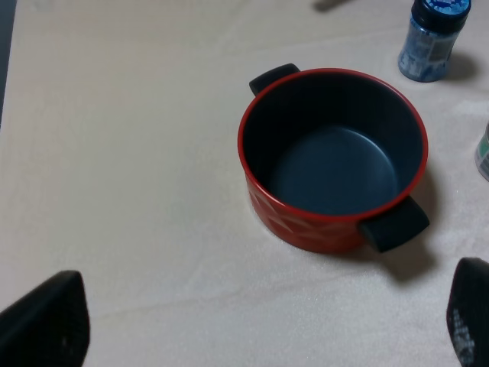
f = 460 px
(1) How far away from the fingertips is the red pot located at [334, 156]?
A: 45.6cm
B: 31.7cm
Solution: B
